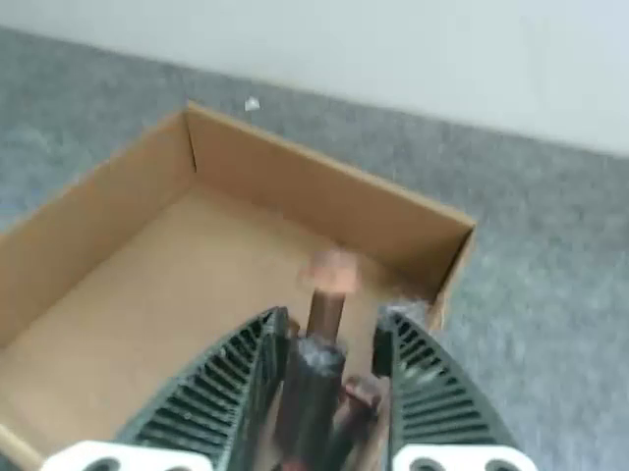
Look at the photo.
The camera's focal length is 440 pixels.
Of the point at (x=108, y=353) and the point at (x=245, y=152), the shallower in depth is the point at (x=108, y=353).
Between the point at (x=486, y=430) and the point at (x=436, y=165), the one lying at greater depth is the point at (x=436, y=165).
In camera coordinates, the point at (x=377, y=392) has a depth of 17 centimetres.
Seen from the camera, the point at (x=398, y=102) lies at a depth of 32 centimetres.
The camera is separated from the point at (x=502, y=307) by 22 centimetres.
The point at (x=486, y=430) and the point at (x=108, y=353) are 17 centimetres apart.
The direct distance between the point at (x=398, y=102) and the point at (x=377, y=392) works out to 22 centimetres.
